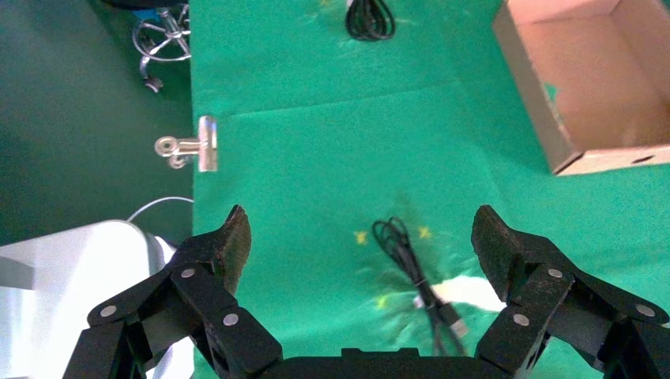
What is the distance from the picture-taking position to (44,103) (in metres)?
1.44

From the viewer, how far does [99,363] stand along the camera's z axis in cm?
7.2

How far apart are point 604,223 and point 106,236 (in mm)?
907

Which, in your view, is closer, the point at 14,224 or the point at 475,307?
the point at 475,307

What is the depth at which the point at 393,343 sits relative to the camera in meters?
0.33

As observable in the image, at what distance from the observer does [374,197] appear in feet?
1.26

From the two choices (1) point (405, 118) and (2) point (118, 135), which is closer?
(1) point (405, 118)

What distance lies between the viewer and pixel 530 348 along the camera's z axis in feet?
0.24

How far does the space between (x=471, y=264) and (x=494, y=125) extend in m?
0.18

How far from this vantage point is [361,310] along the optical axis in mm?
337

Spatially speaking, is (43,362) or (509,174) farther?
(43,362)

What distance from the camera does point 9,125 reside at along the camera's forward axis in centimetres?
140.1

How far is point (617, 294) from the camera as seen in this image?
0.09 metres

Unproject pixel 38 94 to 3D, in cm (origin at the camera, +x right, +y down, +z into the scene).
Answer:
(-127.9, -42.5, 146.1)

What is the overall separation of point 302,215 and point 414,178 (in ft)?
0.44

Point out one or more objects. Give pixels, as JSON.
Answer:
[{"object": "thin black cable", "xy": [411, 268]}]

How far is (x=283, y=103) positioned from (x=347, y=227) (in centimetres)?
18.2

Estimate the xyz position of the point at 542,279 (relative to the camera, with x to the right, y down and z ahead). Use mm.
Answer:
(57, 24, 95)
